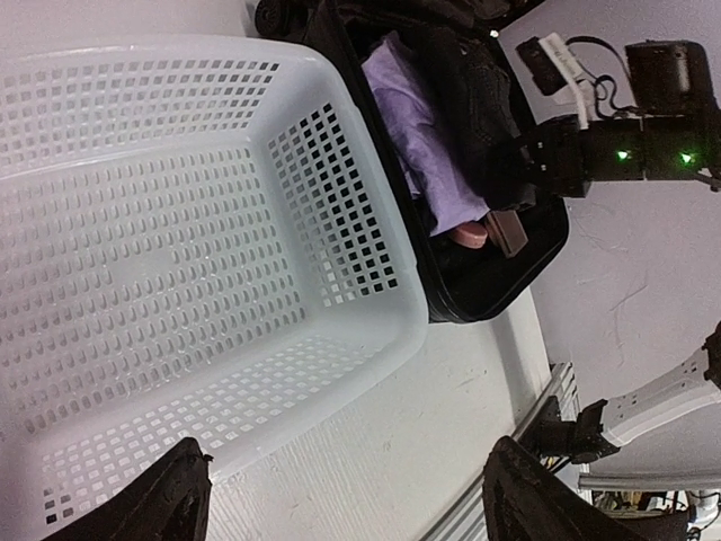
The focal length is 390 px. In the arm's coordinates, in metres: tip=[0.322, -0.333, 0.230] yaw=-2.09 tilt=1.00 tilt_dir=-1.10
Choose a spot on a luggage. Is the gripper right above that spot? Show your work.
Luggage: pixel (496, 241)
Where the gripper would land: (173, 413)
Offset right in the image ≈ 0.349 m
Offset up in the image ≈ 0.201 m
Image right, in the arm's axes = (cos(yaw), sin(yaw)) = (cos(-2.09), sin(-2.09)) = (-0.496, -0.868)
Image up, in the arm's axes = (-sin(yaw), cos(yaw)) = (0.868, -0.496)
Move = offset right * image right + offset up * image up = 0.349 * (-0.496, -0.868) + 0.201 * (0.868, -0.496) = (0.001, -0.403) m
Goal = tip + move = (0.322, -0.333) + (0.001, -0.403) = (0.323, -0.736) m
Length of the move = sqrt(0.001^2 + (-0.403)^2) = 0.403 m
Lined up (within 0.02 m)? 0.403 >= 0.02, so no
